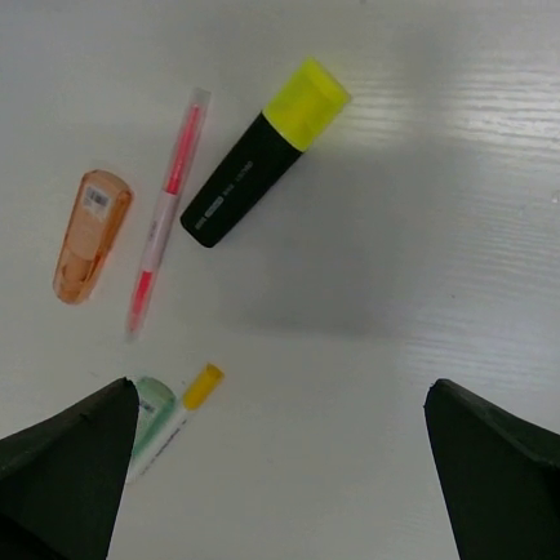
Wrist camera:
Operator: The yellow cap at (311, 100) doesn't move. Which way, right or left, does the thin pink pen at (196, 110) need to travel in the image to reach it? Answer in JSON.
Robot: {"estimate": "right"}
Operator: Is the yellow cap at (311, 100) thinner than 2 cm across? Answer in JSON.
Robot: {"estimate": false}
